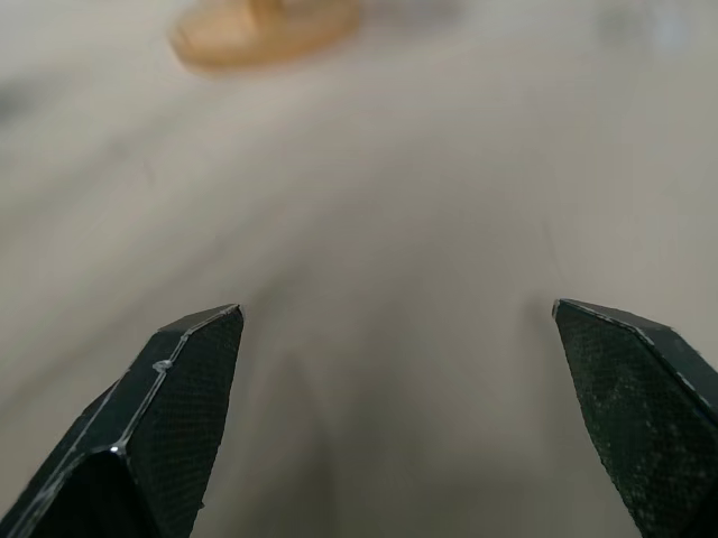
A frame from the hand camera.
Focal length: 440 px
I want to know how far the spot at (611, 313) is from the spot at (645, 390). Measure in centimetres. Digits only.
2.1
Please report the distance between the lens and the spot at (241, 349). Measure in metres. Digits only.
0.111
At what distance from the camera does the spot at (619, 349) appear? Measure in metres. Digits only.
0.075
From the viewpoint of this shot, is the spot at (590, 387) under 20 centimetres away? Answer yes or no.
Yes.
